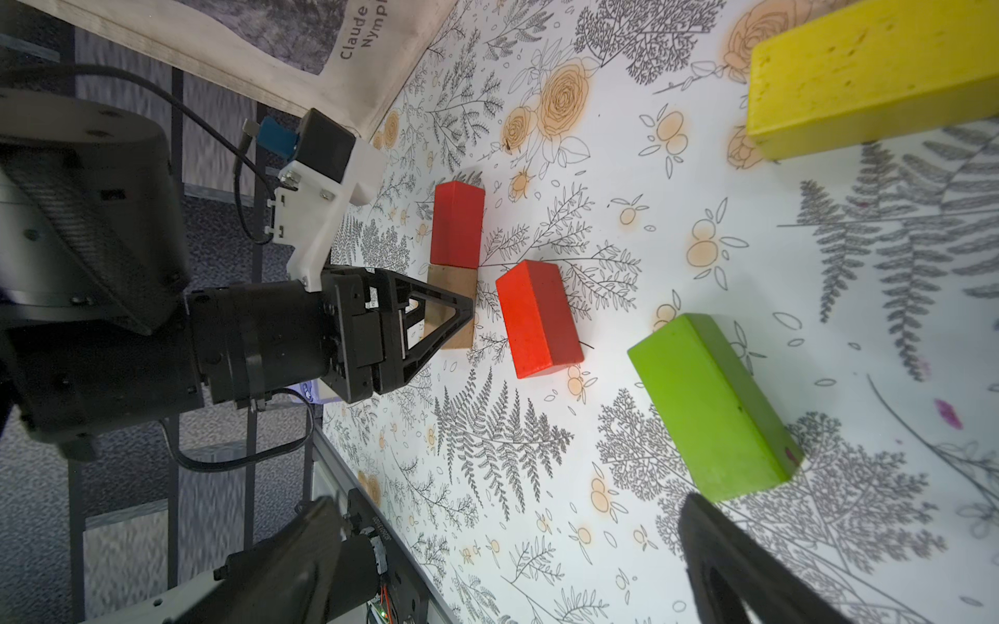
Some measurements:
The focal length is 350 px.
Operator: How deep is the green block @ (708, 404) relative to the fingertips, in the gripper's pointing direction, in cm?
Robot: ~4.0 centimetres.
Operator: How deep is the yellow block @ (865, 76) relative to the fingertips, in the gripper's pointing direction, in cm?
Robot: ~5.8 centimetres.
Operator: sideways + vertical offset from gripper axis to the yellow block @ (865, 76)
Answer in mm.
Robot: 104 millimetres to the right / 100 millimetres up.
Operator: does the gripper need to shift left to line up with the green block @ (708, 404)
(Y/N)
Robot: N.
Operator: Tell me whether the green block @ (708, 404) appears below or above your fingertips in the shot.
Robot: Above.
